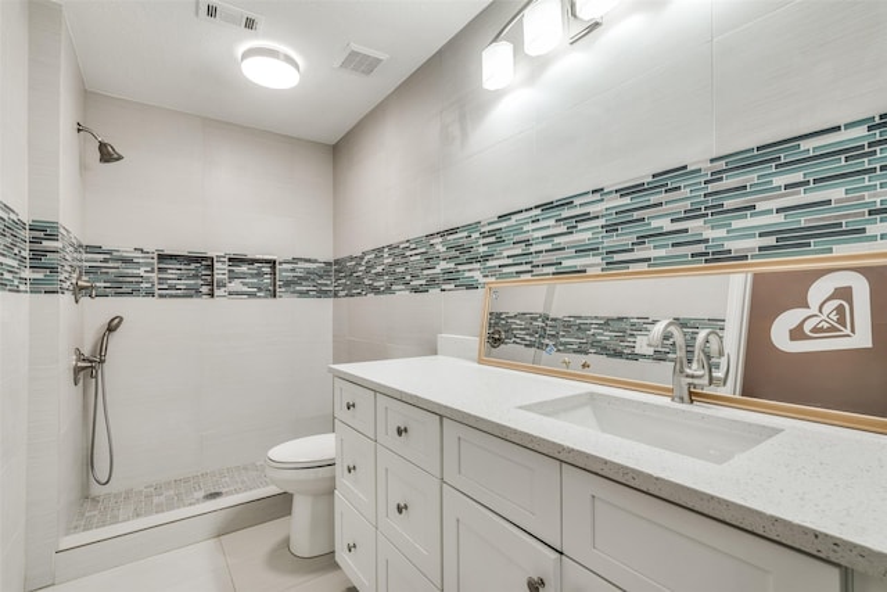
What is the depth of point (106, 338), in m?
2.383
